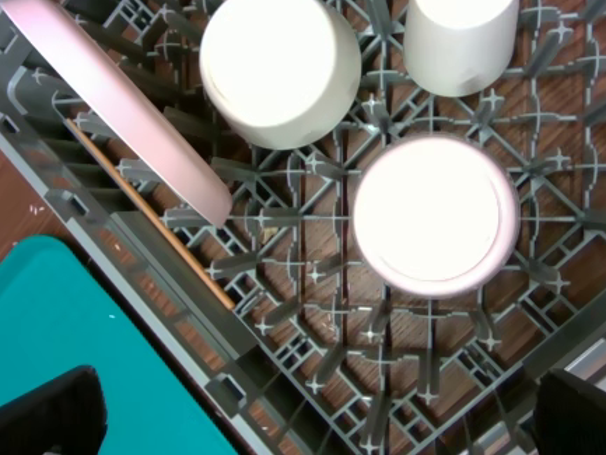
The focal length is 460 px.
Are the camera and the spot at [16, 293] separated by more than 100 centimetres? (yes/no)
no

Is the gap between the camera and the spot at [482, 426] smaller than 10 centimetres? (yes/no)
no

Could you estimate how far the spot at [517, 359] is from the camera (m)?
Its depth is about 0.354 metres.

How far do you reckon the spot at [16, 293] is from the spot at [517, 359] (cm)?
Just about 49.2 centimetres.

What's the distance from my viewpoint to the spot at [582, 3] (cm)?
I'd say 33.3 centimetres.

